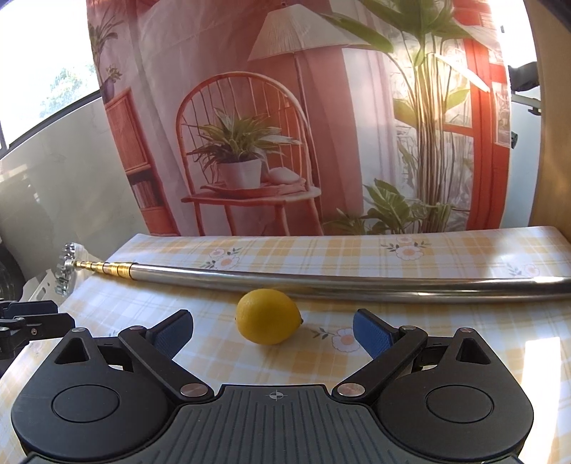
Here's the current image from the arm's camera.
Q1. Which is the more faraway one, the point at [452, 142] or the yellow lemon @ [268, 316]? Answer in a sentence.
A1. Comparing how far the point at [452, 142] and the yellow lemon @ [268, 316] are from the camera, the farther is the point at [452, 142].

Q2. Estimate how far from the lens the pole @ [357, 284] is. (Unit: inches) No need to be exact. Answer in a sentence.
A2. The pole @ [357, 284] sits 11 inches from the camera.

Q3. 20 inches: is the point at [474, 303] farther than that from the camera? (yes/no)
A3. no

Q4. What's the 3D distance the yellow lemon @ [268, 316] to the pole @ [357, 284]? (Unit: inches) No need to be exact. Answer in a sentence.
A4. The distance separating the yellow lemon @ [268, 316] and the pole @ [357, 284] is roughly 4 inches.

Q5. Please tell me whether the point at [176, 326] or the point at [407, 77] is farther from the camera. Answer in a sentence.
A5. Of the point at [176, 326] and the point at [407, 77], the one farther from the camera is the point at [407, 77].

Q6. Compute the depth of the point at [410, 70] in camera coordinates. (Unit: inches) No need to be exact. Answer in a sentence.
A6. The point at [410, 70] has a depth from the camera of 17 inches.

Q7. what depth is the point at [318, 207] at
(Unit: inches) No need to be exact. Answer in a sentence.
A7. As far as I can tell, the point at [318, 207] is 28 inches from the camera.

